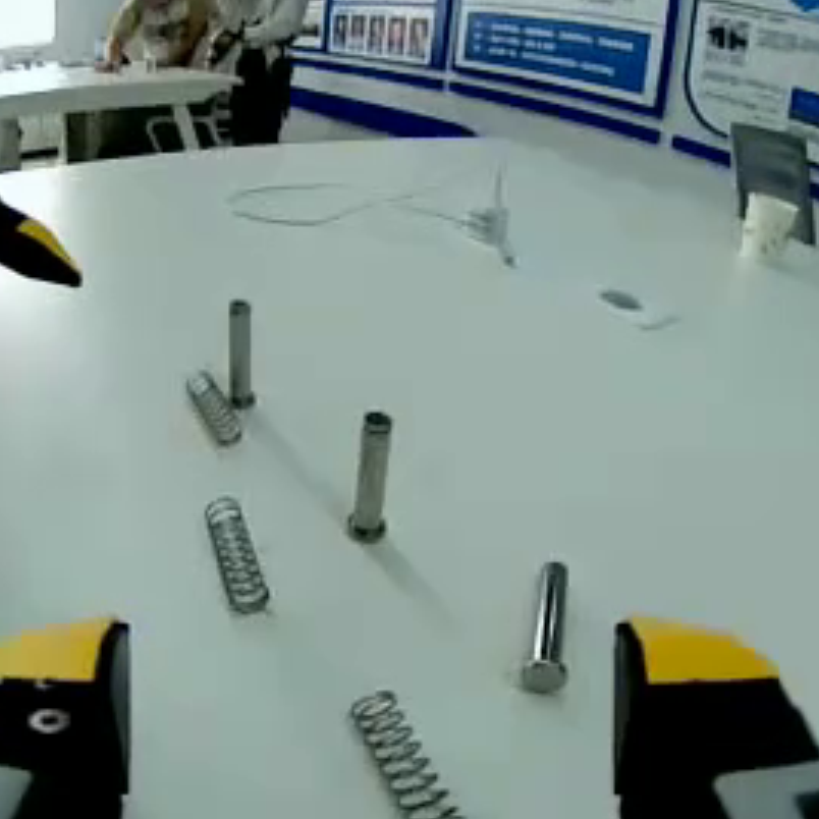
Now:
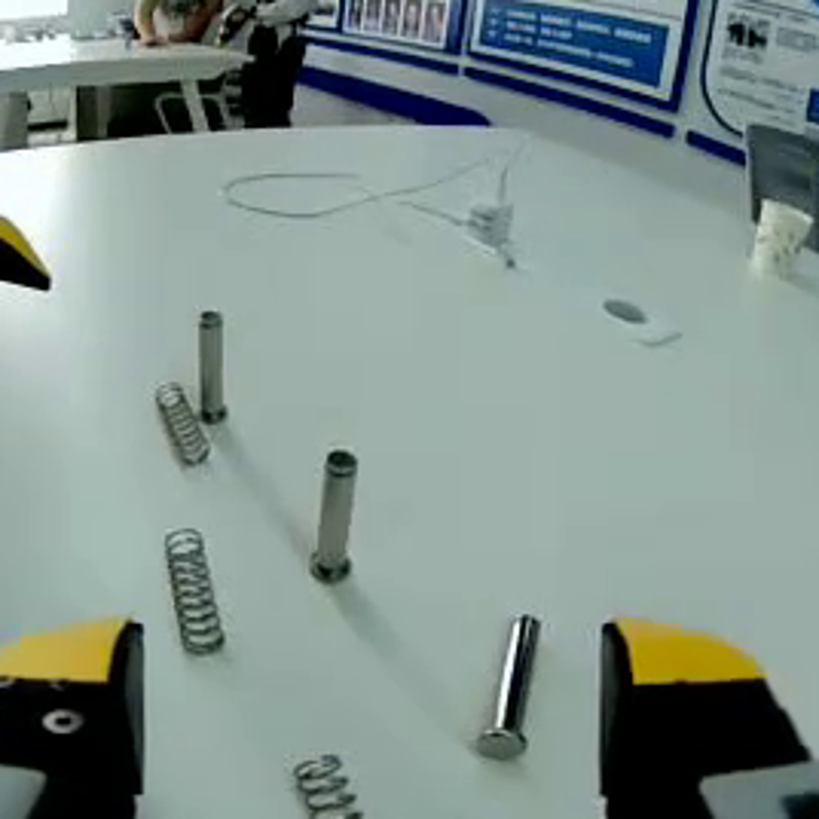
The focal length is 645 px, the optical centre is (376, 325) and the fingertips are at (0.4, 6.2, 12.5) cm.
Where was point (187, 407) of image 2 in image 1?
[218, 393]
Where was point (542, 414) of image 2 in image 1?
[550, 391]
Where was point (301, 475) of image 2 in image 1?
[330, 449]
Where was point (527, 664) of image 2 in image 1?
[559, 605]
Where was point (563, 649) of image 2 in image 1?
[590, 594]
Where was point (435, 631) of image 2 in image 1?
[470, 581]
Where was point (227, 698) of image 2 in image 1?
[274, 651]
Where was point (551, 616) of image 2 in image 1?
[575, 564]
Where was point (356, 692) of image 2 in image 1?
[399, 638]
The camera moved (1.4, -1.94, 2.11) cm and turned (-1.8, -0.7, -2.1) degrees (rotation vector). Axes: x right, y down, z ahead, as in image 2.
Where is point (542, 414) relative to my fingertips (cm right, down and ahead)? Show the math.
Match in image 1: (550, 391)
Lens distortion: small
Without the rotation = (550, 391) rotated by (1.8, 0.7, 2.1) degrees = (556, 377)
Parallax in y = 377 - 414 = -37 px
Pixels from centre = 377 - 325 = 52 px
Depth = (focal length × move down - pixels from centre × move ahead) / parallax = (645 × (-1.94) - 52 × 2.11) / (-37) = (-1251.3 - 109.72) / (-37) = -1361.02 / (-37) = 36.8 cm
Right of the camera ≈ 9.8 cm
Down from the camera ≈ 5.2 cm
Offset = (right, down, depth) - fingertips = (9.8, 5.2, 36.8) - (0.4, 6.2, 12.5) = (9.4, -1.0, 24.3) cm
Between the fingers? no
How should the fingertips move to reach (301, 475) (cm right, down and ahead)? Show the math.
Match in image 1: (330, 449)
Lens distortion: small
Without the rotation = (330, 449) rotated by (1.8, 0.7, 2.1) degrees = (334, 426)
Parallax in y = 426 - 475 = -49 px
Pixels from centre = 426 - 325 = 101 px
Depth = (focal length × move down - pixels from centre × move ahead) / parallax = (645 × (-1.94) - 101 × 2.11) / (-49) = (-1251.3 - 213.11) / (-49) = -1464.41 / (-49) = 29.9 cm
Right of the camera ≈ -3.6 cm
Down from the camera ≈ 7.1 cm
Offset = (right, down, depth) - fingertips = (-3.6, 7.1, 29.9) - (0.4, 6.2, 12.5) = (-4.0, 0.9, 17.4) cm
Between the fingers? no
